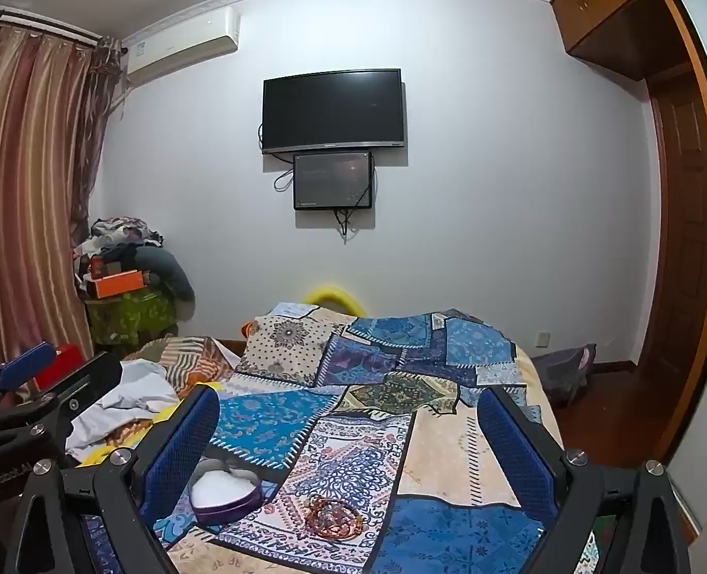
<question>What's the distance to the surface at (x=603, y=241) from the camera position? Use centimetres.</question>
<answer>148 centimeters.</answer>
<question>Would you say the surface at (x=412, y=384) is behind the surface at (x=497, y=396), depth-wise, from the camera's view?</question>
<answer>Yep.</answer>
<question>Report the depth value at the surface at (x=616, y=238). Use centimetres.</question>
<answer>146 centimeters.</answer>
